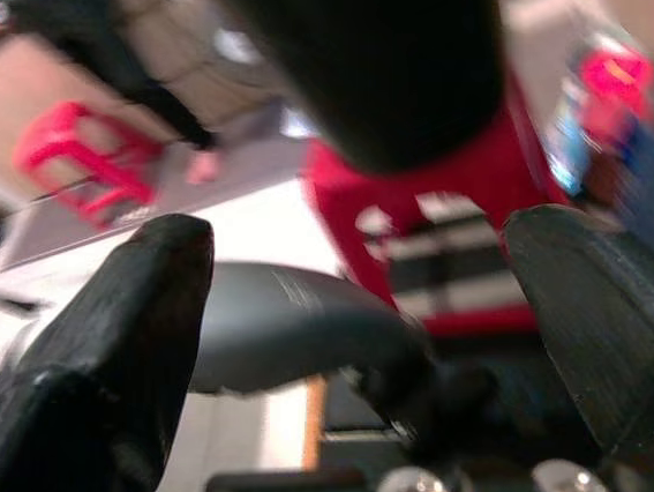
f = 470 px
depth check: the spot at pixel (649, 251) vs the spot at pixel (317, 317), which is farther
the spot at pixel (317, 317)
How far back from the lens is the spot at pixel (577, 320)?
7.5 centimeters
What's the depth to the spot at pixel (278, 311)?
35.2 centimeters
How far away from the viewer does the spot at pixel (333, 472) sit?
5.3 centimeters
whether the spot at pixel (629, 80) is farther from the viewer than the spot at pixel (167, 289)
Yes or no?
yes
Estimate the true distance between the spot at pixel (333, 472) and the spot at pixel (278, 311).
30.2 centimeters
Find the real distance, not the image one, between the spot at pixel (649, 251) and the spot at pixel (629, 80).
92.2 centimeters
